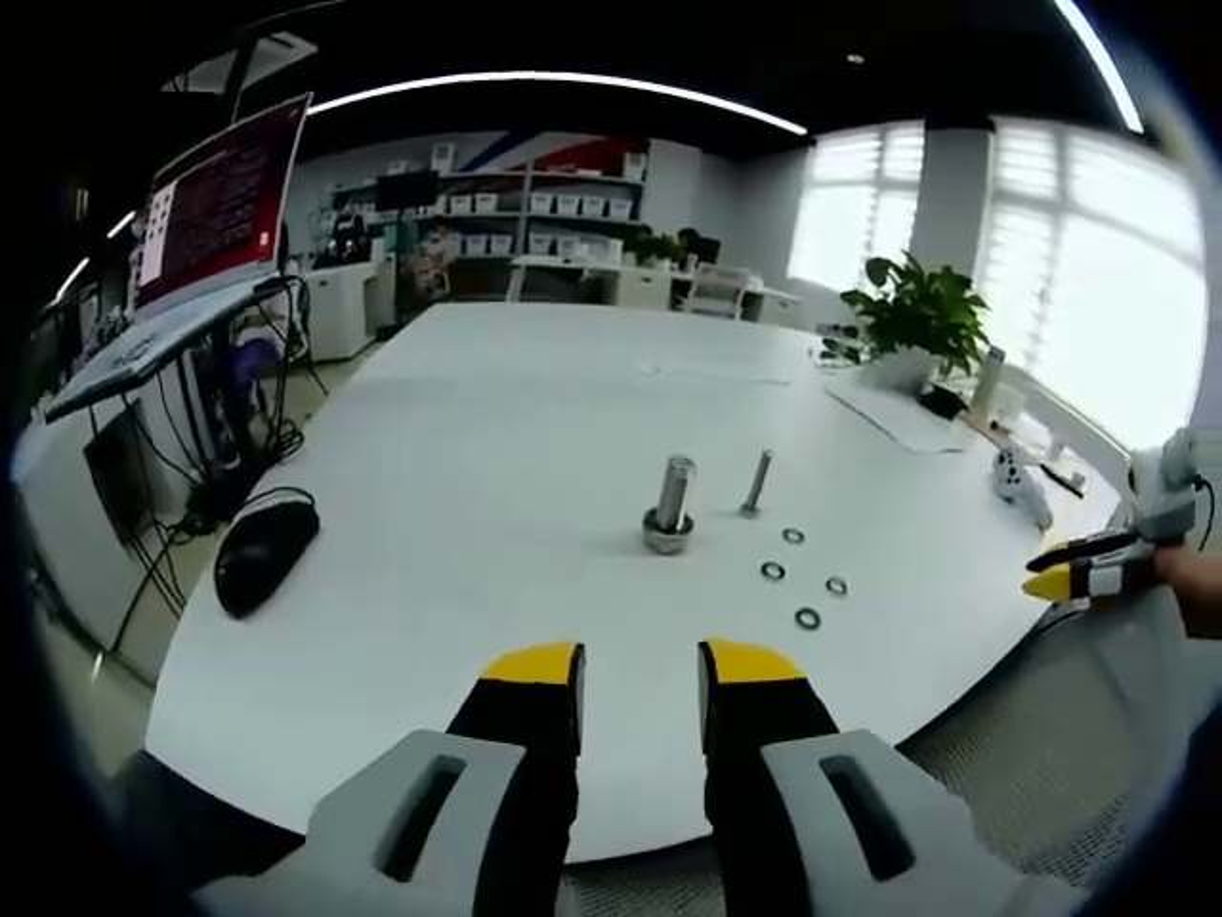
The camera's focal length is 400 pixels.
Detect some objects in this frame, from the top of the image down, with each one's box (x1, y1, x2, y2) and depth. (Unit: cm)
green potted plant: [624, 231, 684, 267], 321.8 cm
green potted plant: [825, 252, 987, 394], 76.9 cm
office chair: [682, 264, 750, 321], 298.4 cm
large metal bolt: [642, 455, 695, 554], 28.3 cm

